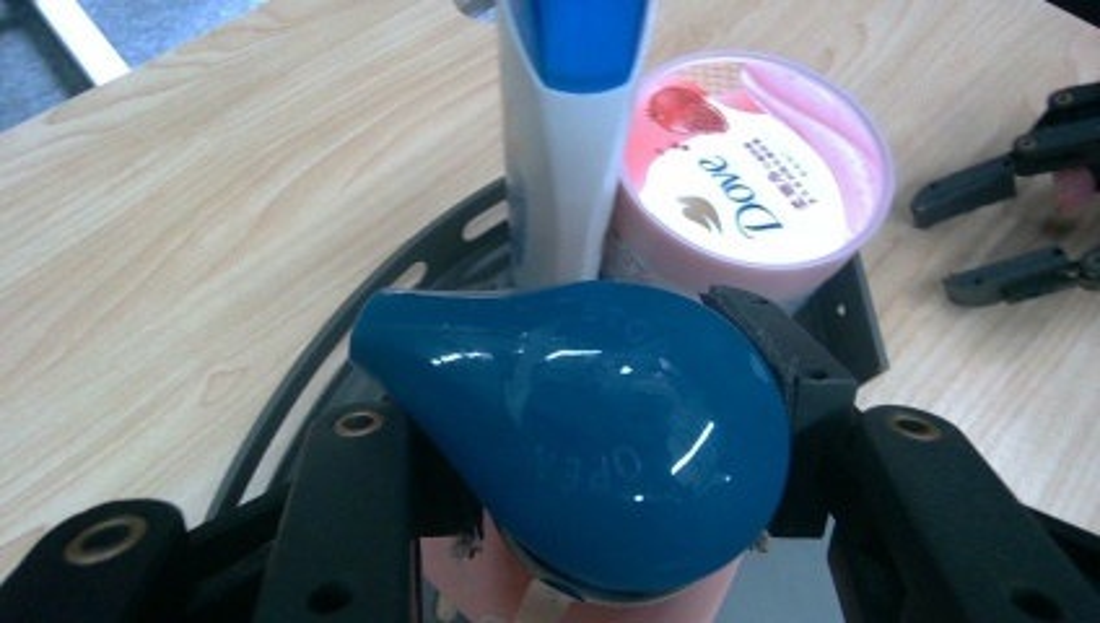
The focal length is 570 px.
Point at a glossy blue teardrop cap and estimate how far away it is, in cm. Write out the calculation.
Location: (590, 395)
Edge pixels: (477, 496), (694, 302)
Apparent size = sqrt((694 - 477)^2 + (496 - 302)^2) = 291 px
Real size: about 4.0 cm
Distance = focal length * real size / apparent size = 570 * 4.0 / 291 = 7.8 cm
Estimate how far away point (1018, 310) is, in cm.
25.0
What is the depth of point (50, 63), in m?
1.153
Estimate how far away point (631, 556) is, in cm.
6.8
